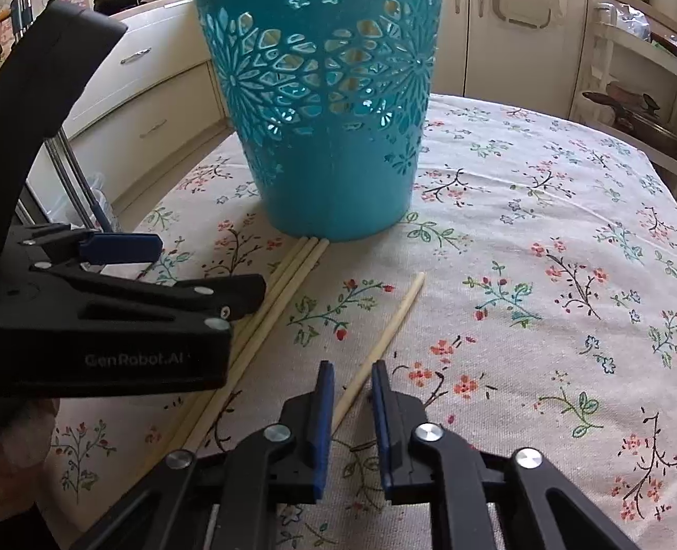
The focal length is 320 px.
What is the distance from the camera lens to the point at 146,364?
0.066 metres

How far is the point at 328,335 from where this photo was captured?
143 millimetres

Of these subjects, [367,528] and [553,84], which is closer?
[367,528]

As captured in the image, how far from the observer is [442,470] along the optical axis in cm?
5.9

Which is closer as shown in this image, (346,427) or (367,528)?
(367,528)

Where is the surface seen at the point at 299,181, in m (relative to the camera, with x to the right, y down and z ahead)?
(-0.019, -0.046, 0.154)

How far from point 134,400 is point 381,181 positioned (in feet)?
0.542

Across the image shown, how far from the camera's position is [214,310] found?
0.099 meters

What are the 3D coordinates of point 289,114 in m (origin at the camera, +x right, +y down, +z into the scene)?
(-0.021, -0.068, 0.124)

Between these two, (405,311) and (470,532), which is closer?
(470,532)

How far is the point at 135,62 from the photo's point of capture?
2.652ft

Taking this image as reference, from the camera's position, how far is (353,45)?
0.324ft

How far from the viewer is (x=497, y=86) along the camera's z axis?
2.667 feet

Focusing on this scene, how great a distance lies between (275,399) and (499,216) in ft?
0.562

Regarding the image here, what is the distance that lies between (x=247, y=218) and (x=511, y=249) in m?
0.168

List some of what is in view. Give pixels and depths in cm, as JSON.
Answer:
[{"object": "single chopstick", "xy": [390, 330], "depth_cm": 14.2}, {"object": "table", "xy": [588, 267], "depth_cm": 15.2}]

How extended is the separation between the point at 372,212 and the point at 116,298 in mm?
133

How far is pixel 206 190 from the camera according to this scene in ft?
0.778
